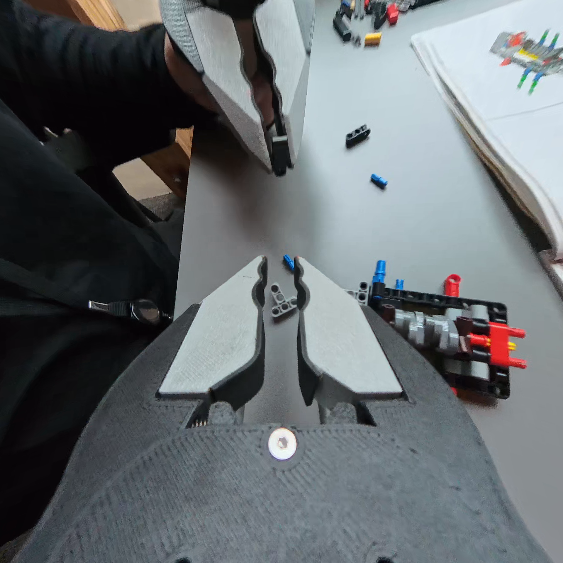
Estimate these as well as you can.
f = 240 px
- lens-to-point x=188, y=7 distance (centimetres): 13.7
- point x=349, y=185 depth beyond point x=388, y=497 (centimetres): 16.8
- front-most of point x=555, y=541, point x=36, y=266: point x=555, y=541
